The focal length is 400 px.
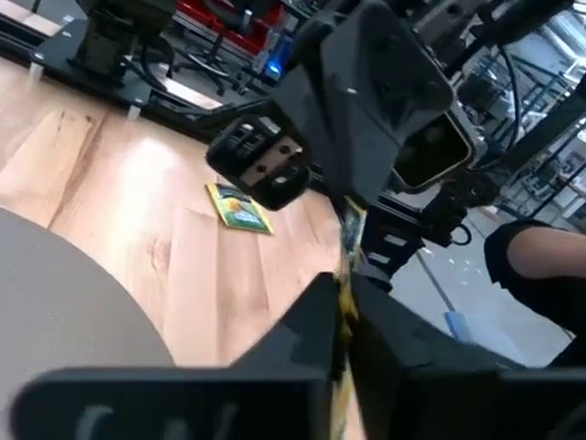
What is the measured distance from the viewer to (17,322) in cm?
22.9

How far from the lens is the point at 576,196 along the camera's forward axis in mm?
3559

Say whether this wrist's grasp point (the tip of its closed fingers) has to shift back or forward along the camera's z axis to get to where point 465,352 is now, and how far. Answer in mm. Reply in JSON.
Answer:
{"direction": "back", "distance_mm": 47}

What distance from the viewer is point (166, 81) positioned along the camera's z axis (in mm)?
622

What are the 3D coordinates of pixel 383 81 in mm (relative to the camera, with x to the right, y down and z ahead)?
(37, -56, 160)

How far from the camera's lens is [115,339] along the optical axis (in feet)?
0.829

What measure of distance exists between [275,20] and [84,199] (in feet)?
11.216

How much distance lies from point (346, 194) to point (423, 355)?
7.7 centimetres

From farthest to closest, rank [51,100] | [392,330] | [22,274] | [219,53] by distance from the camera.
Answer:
[219,53] > [51,100] > [22,274] > [392,330]

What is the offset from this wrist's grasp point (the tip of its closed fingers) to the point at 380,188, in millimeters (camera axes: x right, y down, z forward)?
(17, -31, 28)

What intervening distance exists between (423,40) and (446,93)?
0.078 ft

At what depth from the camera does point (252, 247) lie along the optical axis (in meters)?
0.414

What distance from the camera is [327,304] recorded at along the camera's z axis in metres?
0.082

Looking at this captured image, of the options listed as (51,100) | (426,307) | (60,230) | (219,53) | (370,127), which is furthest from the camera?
(219,53)

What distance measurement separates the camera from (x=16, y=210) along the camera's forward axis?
29.1 cm

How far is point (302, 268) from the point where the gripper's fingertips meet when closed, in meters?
0.325

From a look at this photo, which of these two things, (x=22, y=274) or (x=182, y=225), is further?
(x=182, y=225)

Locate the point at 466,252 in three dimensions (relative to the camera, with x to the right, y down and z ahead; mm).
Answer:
(1593, 296, 3563)

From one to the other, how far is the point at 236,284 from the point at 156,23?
1.056ft

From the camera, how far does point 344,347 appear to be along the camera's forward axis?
0.297 ft

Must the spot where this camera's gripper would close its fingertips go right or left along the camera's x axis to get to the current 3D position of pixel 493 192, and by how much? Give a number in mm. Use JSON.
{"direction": "right", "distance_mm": 307}

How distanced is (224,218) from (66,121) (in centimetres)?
19.0

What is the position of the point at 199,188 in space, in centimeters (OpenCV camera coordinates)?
(-10.5, -3.5, 44.8)

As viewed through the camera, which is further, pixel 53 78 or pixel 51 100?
pixel 53 78

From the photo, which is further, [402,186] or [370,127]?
[402,186]

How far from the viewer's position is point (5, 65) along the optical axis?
1.420 ft

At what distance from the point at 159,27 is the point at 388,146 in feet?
1.398
